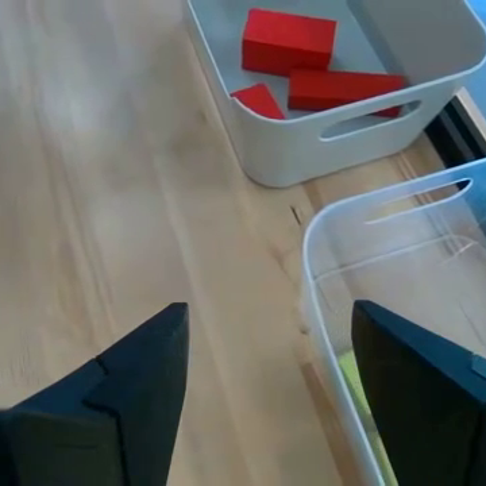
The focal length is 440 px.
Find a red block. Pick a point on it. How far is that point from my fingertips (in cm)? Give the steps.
Where the fingertips would meet: at (276, 317), depth ~ 10.9 cm
Red block: at (289, 39), depth ~ 29.1 cm
Ahead = object depth - fingertip depth = 29.1 - 10.9 = 18.2 cm
Right of the fingertips ~ 2.6 cm
Down from the fingertips ~ -15.4 cm
Straight-line distance = sqrt(ahead**2 + right**2 + down**2) = sqrt(18.2**2 + 2.6**2 + (-15.4)**2) = 24.0 cm
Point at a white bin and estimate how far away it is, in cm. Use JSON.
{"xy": [419, 39], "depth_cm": 27.5}
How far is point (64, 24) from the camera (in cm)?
34.0
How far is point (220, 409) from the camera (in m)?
0.24
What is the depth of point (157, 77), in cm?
32.0
